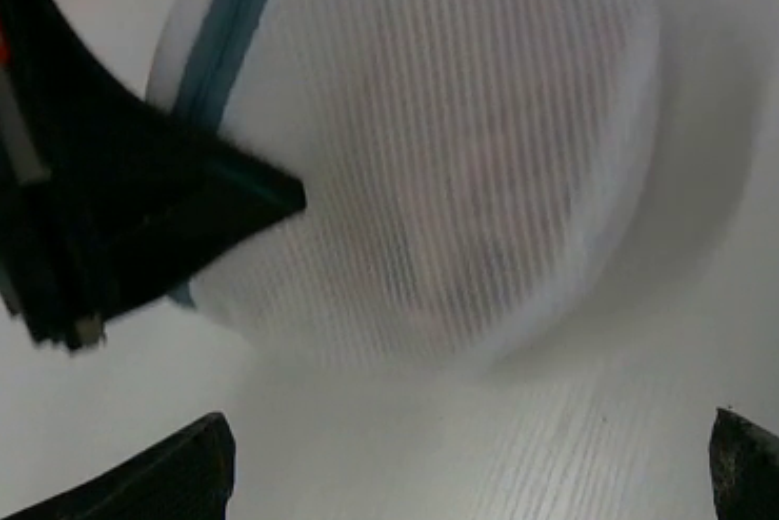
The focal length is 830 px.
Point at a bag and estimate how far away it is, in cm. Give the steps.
Position in the image: (441, 106)
Edge pixels: (163, 35), (633, 216)
Size in pixels = √((633 - 163)² + (216 - 35)²) = 504 px
Physical size ≈ 16.4 cm
Depth = focal length × physical size / size in pixels = 830 × 16.4 / 504 = 27.0 cm
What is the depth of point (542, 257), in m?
0.266
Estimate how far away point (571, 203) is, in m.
0.262
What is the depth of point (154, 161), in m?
0.242
